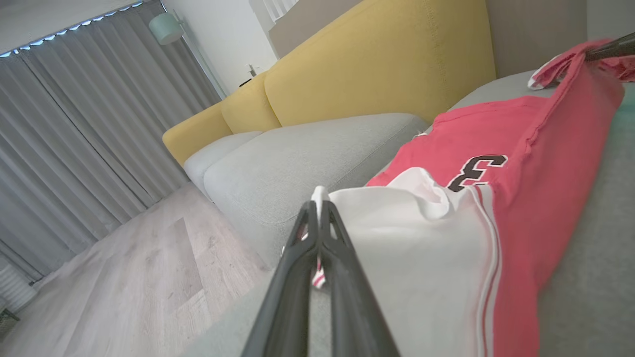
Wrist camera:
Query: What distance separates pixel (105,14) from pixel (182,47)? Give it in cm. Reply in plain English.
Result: Around 76 centimeters, point to point.
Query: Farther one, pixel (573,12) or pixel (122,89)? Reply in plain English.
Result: Probably pixel (122,89).
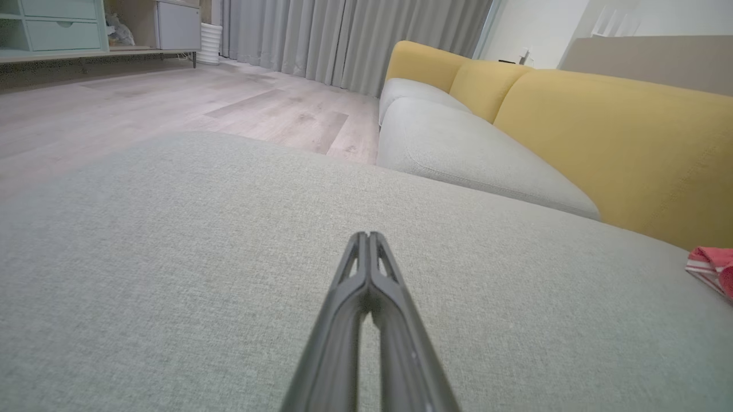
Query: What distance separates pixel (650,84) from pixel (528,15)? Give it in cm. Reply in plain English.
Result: Around 174 centimeters, point to point.
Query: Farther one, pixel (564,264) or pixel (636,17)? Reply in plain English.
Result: Probably pixel (636,17).
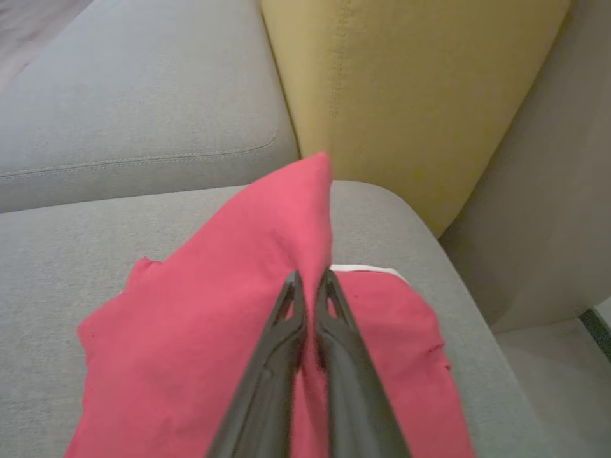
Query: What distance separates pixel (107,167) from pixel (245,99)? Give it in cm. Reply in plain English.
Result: Around 25 centimeters, point to point.
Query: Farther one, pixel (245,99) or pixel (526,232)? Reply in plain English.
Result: Probably pixel (245,99).
